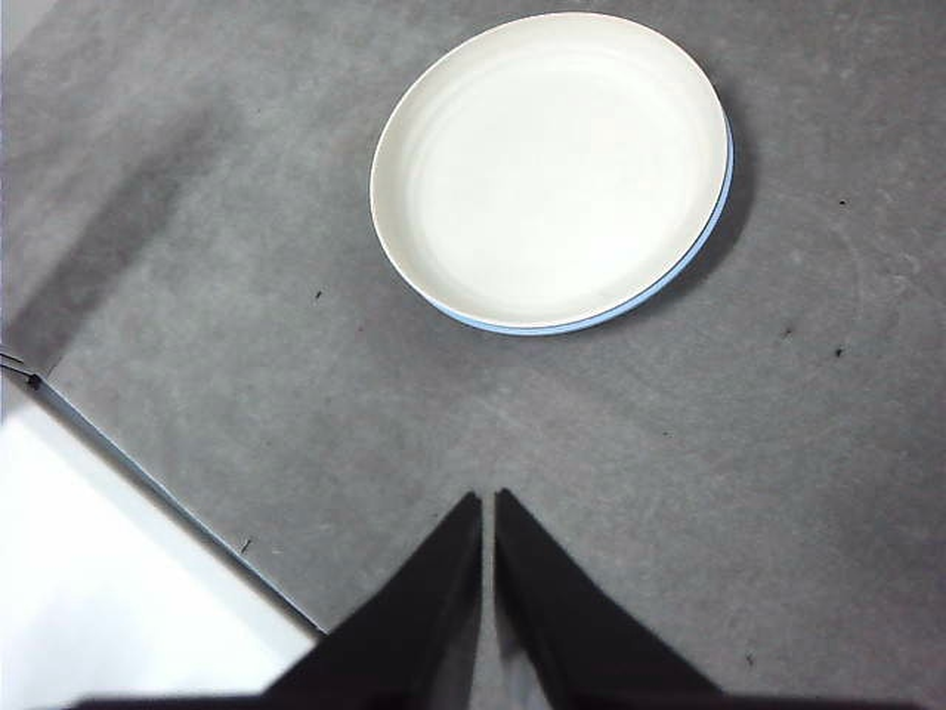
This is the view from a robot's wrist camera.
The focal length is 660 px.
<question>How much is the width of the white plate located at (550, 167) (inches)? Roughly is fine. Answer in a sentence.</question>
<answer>To fit around the white plate located at (550, 167), the fingers should spread 8 inches.</answer>
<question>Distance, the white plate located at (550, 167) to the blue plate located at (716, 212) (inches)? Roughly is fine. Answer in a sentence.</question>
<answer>In the real scene, the white plate located at (550, 167) and the blue plate located at (716, 212) are separated by 4 inches, point to point.</answer>
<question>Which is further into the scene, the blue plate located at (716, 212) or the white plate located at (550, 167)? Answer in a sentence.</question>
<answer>Seen from the camera, of the blue plate located at (716, 212) and the white plate located at (550, 167) the further one is the white plate.</answer>
